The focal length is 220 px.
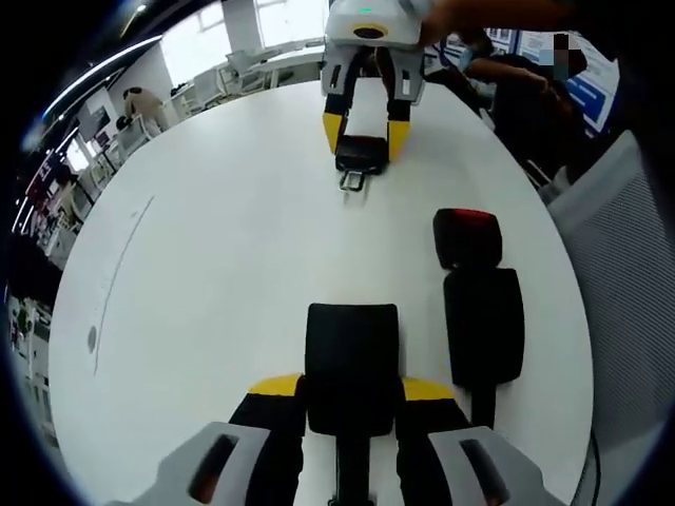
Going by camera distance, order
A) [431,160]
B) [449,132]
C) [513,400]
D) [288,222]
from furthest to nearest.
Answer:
[449,132]
[431,160]
[288,222]
[513,400]

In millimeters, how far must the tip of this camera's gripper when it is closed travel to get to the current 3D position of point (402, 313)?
51

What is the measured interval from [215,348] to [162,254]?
131 millimetres

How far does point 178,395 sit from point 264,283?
0.121 meters

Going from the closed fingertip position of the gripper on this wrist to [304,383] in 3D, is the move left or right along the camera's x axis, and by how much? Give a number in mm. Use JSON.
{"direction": "left", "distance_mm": 25}

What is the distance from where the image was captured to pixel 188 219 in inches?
7.71

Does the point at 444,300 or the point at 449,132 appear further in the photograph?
the point at 449,132

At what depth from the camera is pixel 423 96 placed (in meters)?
0.323

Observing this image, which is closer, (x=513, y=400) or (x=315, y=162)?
(x=513, y=400)

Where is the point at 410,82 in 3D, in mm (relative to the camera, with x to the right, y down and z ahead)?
(61, -183, 156)

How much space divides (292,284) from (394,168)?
152 mm

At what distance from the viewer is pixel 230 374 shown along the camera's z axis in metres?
0.127

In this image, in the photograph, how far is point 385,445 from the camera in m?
0.104

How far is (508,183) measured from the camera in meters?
0.200

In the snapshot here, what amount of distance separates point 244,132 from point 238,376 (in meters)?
0.340

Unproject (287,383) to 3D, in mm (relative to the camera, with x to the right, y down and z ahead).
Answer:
(-28, 52, 91)

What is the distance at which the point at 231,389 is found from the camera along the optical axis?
12.2cm

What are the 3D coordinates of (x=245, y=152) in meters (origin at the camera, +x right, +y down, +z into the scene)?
(-0.137, -0.156, 0.245)

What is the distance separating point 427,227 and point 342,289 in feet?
0.284

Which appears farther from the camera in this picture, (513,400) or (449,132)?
(449,132)

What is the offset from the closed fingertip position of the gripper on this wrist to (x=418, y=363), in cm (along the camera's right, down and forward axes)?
(4.0, 0.0, 1.2)

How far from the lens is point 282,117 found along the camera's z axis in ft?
0.947

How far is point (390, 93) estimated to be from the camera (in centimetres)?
17.1

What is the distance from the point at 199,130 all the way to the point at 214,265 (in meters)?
0.384

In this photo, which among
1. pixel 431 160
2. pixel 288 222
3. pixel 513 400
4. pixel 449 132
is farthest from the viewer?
pixel 449 132

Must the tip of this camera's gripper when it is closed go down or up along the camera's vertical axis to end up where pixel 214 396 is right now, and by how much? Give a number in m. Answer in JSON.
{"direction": "down", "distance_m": 0.031}

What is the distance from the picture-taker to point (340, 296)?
150 millimetres
